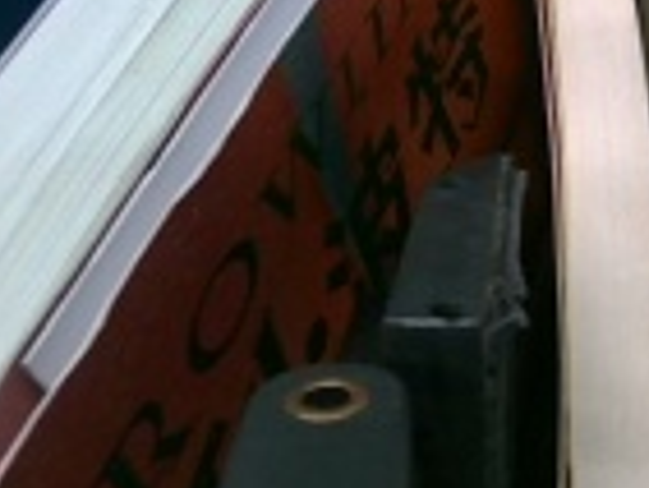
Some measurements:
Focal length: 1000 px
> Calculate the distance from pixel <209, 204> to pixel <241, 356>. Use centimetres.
1.3cm
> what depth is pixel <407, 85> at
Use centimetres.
11.1cm
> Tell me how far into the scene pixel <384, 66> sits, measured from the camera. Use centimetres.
10.3cm
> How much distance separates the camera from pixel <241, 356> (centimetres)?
8.5cm
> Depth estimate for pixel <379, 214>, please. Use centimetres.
9.8cm
